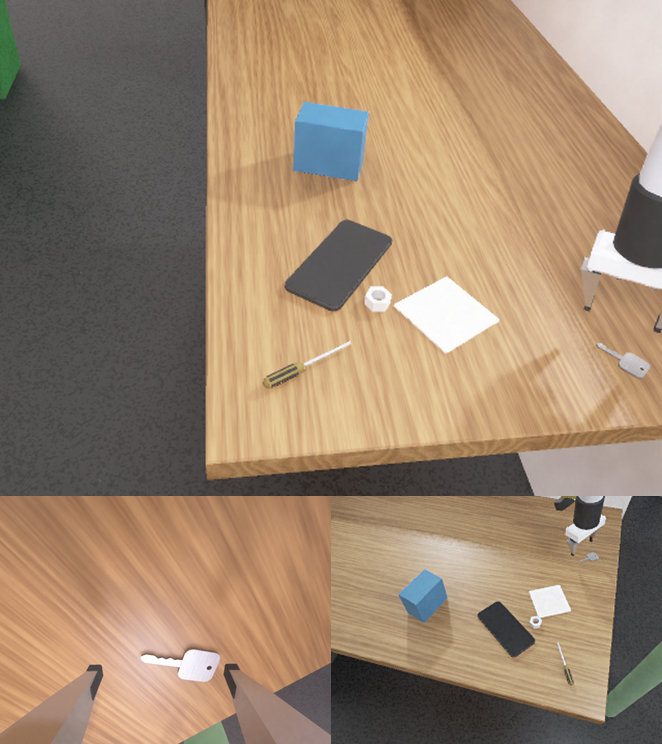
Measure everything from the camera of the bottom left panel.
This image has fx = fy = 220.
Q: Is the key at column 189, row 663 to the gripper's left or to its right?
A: Right.
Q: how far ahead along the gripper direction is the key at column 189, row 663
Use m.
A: 0.035 meters.
